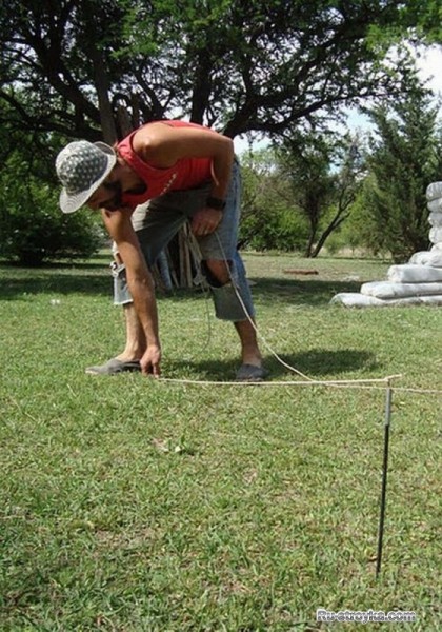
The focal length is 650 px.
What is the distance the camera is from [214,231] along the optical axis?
3.29 metres

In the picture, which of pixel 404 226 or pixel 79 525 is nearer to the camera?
pixel 79 525

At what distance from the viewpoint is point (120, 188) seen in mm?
3037

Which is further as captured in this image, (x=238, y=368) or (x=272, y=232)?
(x=272, y=232)

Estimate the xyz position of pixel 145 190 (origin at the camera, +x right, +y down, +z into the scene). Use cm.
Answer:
(-36, -61, 311)

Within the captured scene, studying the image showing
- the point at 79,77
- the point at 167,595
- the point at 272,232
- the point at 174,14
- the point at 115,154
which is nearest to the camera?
the point at 167,595

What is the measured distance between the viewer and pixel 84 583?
1519 millimetres

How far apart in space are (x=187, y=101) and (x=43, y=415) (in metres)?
9.57

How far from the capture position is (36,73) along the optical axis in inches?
427

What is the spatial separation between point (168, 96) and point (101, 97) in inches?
74.3

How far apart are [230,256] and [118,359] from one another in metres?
0.83

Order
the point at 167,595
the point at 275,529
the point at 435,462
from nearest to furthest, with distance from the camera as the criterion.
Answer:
1. the point at 167,595
2. the point at 275,529
3. the point at 435,462

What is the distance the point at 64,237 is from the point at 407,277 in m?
11.8

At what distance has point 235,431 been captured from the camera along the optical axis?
2539 mm

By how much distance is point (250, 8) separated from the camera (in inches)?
342

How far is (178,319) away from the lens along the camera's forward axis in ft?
19.5

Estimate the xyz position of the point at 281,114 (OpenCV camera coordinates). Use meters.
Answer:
(1.06, -3.51, 11.25)

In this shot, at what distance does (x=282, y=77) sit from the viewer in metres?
9.51

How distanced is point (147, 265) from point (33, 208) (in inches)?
535

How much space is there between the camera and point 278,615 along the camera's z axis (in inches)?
55.5

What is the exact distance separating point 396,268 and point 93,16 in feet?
18.6

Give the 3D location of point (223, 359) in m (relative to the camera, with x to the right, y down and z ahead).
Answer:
(0.02, 0.26, 3.91)

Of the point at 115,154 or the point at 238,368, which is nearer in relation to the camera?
the point at 115,154
